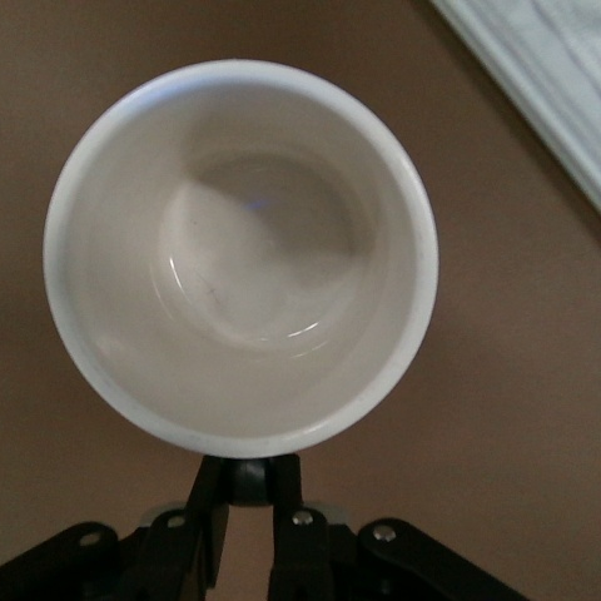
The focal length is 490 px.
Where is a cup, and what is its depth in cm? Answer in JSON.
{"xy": [239, 234], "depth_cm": 19.4}
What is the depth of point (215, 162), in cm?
18.0
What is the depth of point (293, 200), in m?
0.190
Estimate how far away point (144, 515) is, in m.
0.258
